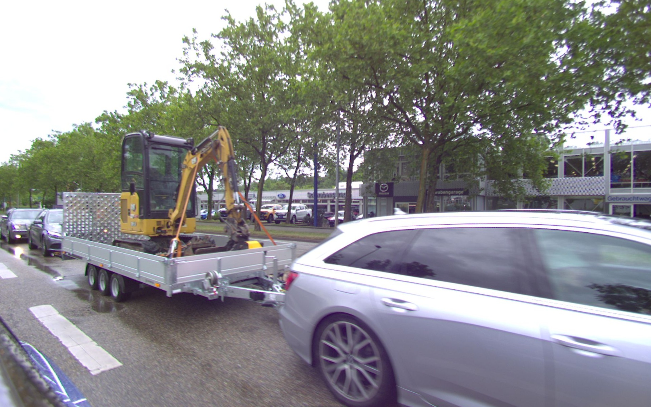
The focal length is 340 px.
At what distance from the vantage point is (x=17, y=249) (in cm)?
1321

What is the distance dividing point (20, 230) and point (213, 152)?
1465 centimetres

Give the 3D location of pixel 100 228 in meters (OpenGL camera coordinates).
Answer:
(-5.18, -0.59, -7.95)

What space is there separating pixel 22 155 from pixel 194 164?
8215 centimetres

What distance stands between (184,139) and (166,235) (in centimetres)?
184

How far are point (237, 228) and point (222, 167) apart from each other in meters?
0.94

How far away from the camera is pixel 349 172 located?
81.0ft

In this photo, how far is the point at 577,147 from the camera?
75.7ft

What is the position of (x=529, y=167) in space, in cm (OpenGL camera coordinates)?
(1265, 207, -2052)

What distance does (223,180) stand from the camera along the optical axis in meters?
4.92

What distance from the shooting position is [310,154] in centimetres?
1759

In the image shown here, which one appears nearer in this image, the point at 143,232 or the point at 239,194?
the point at 239,194

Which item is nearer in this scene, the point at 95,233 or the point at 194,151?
the point at 194,151

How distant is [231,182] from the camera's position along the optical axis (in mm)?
4802

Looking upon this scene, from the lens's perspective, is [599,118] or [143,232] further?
[599,118]

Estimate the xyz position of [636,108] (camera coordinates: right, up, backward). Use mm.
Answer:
(12906, 3717, -13817)

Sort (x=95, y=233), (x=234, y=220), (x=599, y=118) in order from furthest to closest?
(x=599, y=118), (x=95, y=233), (x=234, y=220)

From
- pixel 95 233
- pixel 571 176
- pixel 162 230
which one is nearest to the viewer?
pixel 162 230

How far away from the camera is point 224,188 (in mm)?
4906

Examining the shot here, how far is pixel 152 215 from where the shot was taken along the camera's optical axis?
5.96m

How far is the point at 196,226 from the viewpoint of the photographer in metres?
6.75

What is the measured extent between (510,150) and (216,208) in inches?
794

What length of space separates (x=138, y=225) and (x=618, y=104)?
1636cm
